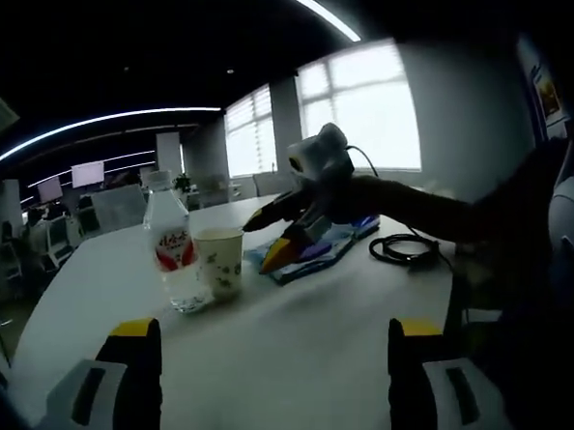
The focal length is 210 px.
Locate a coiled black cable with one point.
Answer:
[406, 250]

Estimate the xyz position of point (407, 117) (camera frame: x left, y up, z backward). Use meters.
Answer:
(-1.409, 1.161, -1.907)

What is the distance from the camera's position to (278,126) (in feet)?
10.904

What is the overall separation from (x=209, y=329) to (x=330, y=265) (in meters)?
0.220

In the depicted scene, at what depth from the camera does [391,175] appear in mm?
2219

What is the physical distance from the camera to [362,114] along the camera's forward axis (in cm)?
231.4

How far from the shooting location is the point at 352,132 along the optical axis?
2503mm

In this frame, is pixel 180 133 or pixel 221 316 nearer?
pixel 221 316

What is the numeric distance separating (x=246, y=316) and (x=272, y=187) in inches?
65.33

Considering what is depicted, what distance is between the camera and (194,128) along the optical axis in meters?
5.448

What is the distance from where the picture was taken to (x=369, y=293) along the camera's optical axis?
243 mm

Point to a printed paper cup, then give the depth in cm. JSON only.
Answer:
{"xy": [218, 262], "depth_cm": 24.5}

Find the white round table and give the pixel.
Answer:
[80, 291]

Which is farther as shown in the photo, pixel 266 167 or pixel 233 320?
pixel 266 167

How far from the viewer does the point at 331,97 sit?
2.543 m

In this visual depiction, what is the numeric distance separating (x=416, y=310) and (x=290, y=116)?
337.2cm

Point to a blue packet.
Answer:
(314,250)

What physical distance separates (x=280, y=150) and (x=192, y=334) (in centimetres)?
348.5

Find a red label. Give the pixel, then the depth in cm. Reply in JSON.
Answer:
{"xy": [170, 252], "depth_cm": 19.8}

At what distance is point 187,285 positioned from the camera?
219 mm

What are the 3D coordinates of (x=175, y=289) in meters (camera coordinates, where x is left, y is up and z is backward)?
(0.135, -0.088, -0.210)

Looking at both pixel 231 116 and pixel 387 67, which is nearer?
pixel 387 67
